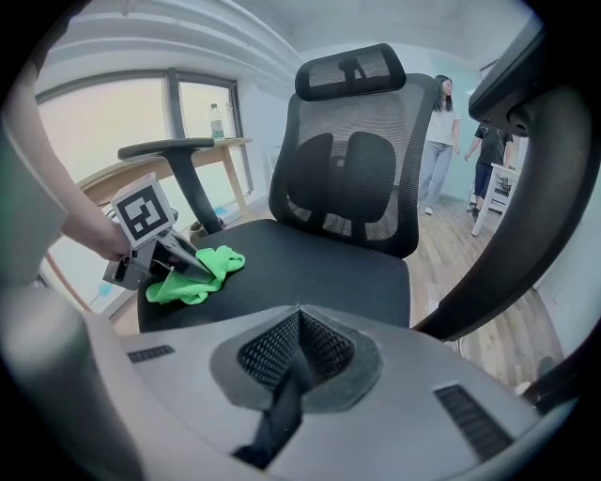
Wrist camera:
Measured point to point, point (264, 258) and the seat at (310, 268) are 0.101 m apart.
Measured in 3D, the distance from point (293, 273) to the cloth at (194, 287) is 0.171 m.
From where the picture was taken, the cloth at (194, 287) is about 0.192 m away.
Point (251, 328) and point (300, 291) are 0.150 m apart.
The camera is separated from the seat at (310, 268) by 0.262 m.
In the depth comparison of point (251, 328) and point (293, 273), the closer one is point (251, 328).
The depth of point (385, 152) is 0.285 m.
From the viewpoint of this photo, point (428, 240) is 1.038 m away.
